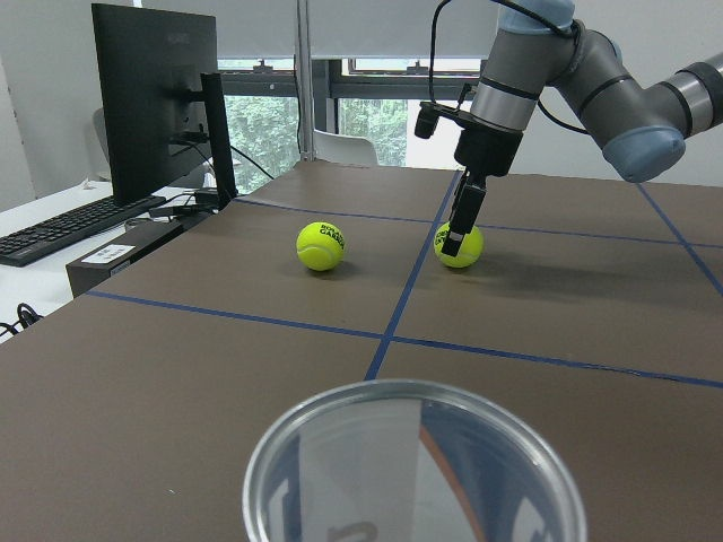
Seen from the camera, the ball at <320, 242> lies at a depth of 71 cm.
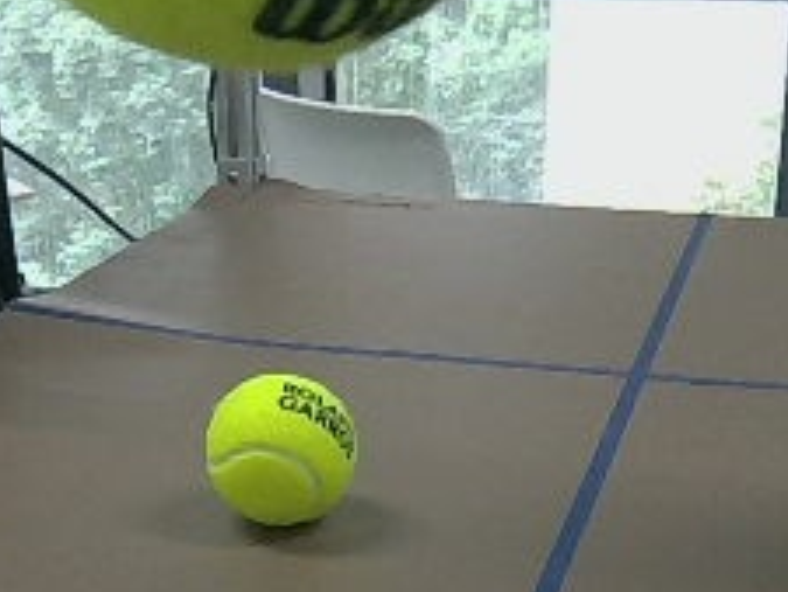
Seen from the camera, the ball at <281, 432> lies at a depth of 71 cm.
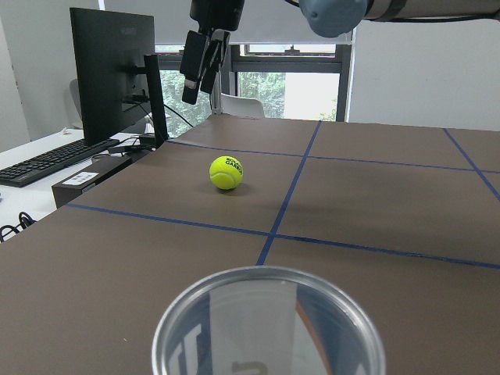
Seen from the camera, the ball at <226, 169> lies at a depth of 71 cm.
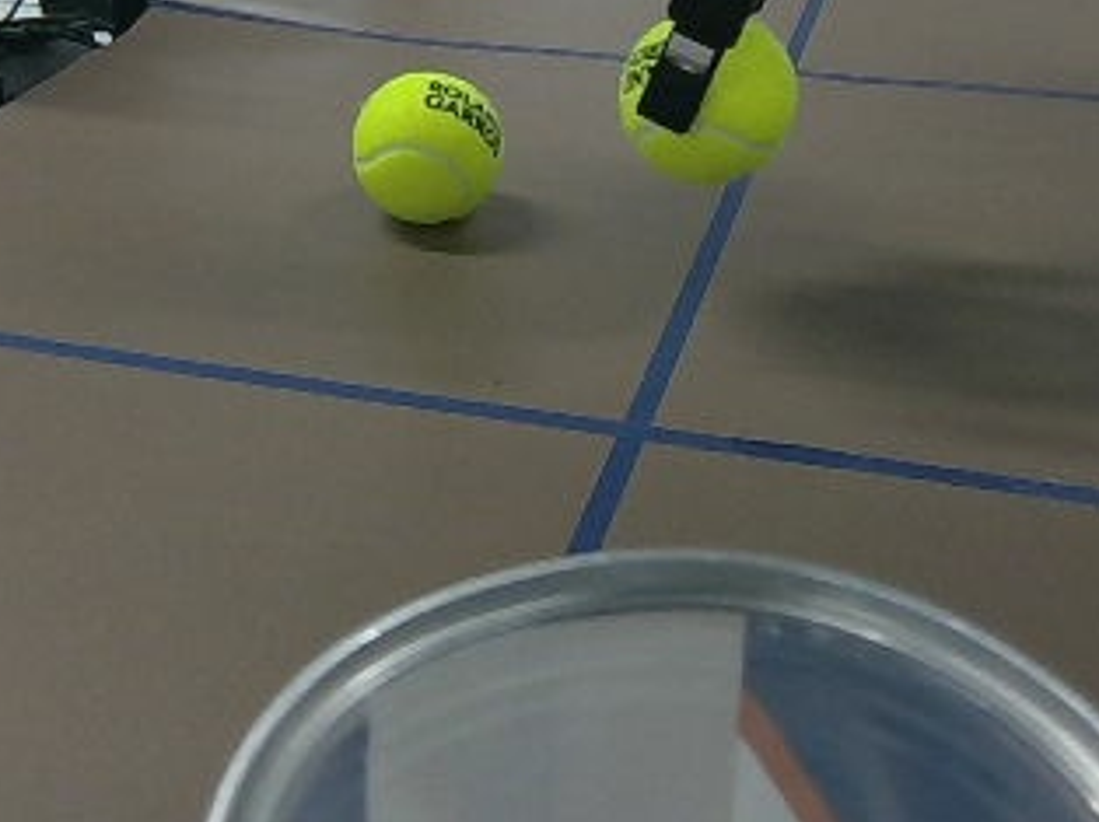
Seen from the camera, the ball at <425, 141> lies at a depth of 71 cm.
